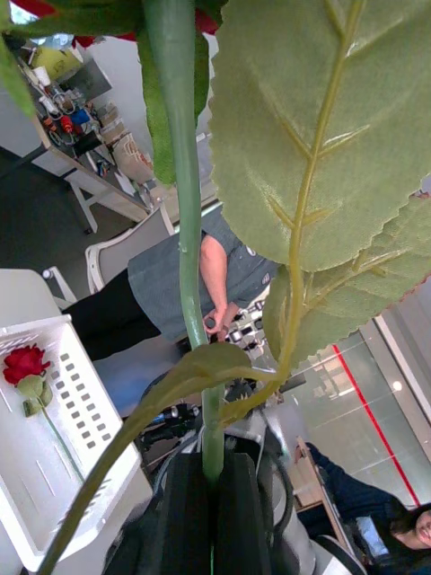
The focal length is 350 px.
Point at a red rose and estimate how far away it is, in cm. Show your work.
Position in the image: (18, 364)
Endpoints: (18, 348), (29, 375)
Apparent size = √((29 − 18)² + (375 − 348)²) = 29 px
Physical size ≈ 6.0 cm
Distance from the camera = focal length × physical size / apparent size = 350 × 6.0 / 29 = 72.4 cm
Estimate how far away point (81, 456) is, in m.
0.766
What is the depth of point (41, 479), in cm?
64.5
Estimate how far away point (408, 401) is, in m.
4.818
